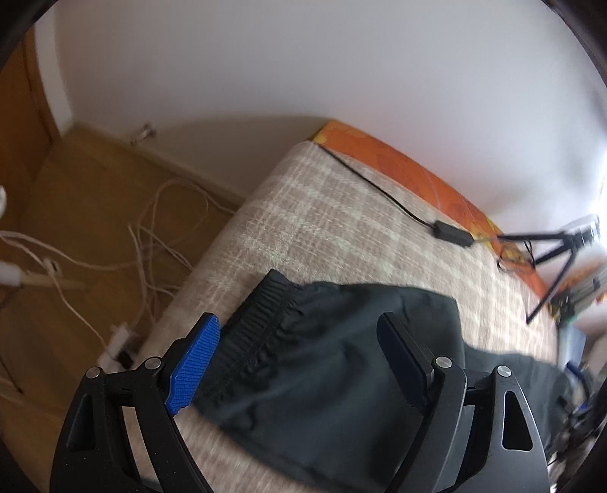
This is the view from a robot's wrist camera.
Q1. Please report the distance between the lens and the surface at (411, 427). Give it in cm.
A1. ~12.4 centimetres

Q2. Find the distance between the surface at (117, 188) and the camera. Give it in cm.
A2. ~53.9 centimetres

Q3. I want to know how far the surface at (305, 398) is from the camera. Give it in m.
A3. ~0.140 metres

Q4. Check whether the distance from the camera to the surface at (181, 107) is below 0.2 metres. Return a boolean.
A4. False

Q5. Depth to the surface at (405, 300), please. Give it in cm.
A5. ~17.7 centimetres

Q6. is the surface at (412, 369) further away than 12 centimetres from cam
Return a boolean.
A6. False

